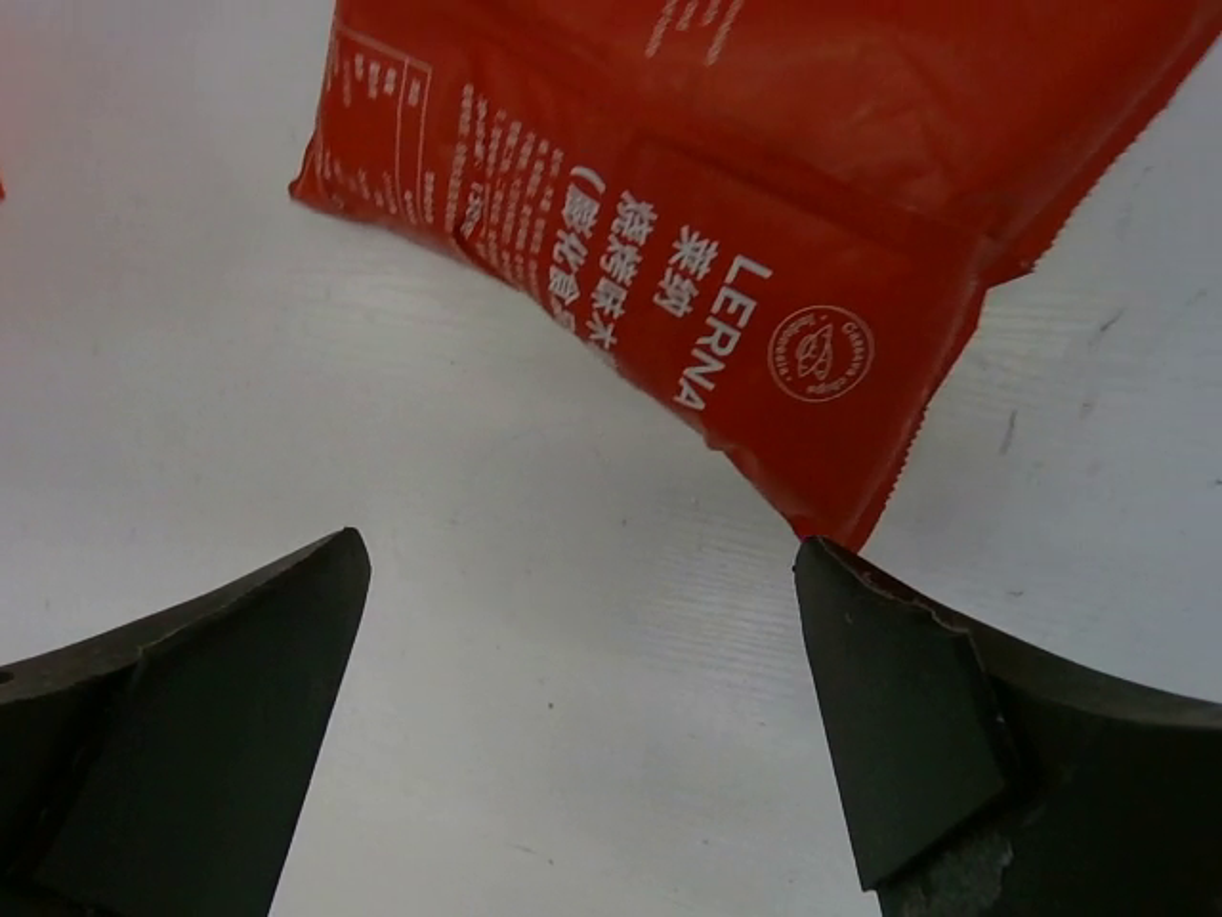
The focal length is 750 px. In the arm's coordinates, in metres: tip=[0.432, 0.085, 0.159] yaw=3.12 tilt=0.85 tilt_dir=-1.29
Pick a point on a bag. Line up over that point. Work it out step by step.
Bag: at (766, 199)
Going straight down, the gripper lands at: (717, 484)
Gap right in the image ~ 0.028 m
Gap up in the image ~ 0.078 m
Image right, in the arm's axes = (cos(yaw), sin(yaw)) = (cos(3.12), sin(3.12)) = (-1.000, 0.022)
Image up, in the arm's axes = (-sin(yaw), cos(yaw)) = (-0.022, -1.000)
Move = gap right * image right + gap up * image up = 0.028 * (-1.000, 0.022) + 0.078 * (-0.022, -1.000) = (-0.030, -0.077) m
Target = tip + move = (0.432, 0.085) + (-0.030, -0.077) = (0.402, 0.008) m
Length of the move = sqrt((-0.030)**2 + (-0.077)**2) = 0.083 m
Lined up before the move (within 0.02 m)? 0.083 >= 0.02, so no
